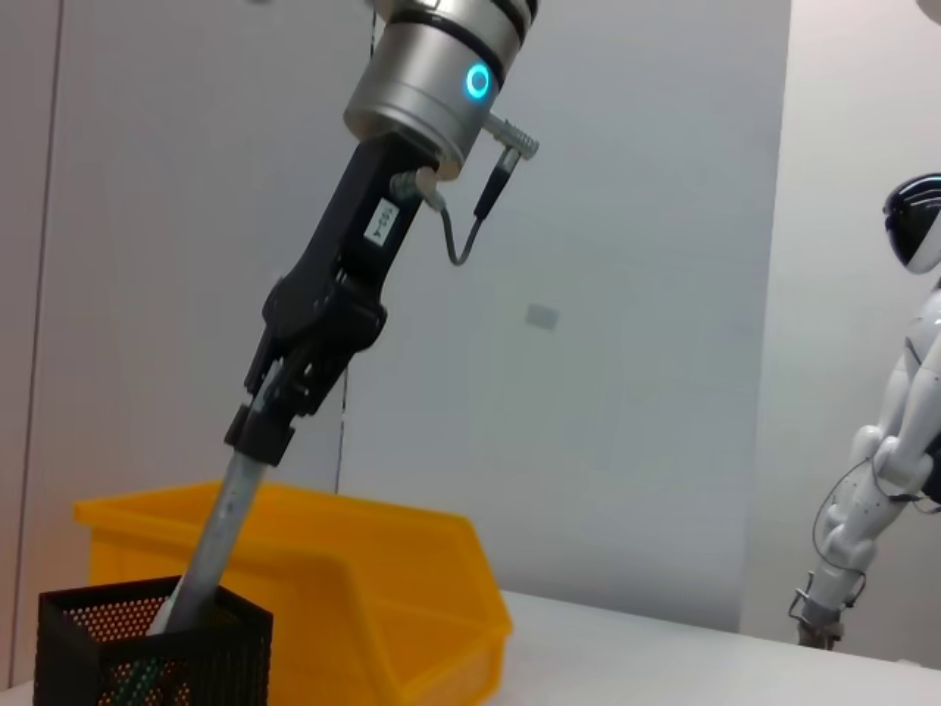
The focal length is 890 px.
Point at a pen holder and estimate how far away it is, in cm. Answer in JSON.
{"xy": [96, 653], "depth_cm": 32.3}
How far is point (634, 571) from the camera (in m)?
0.83
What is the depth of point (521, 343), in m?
0.86
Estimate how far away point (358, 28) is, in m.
0.88
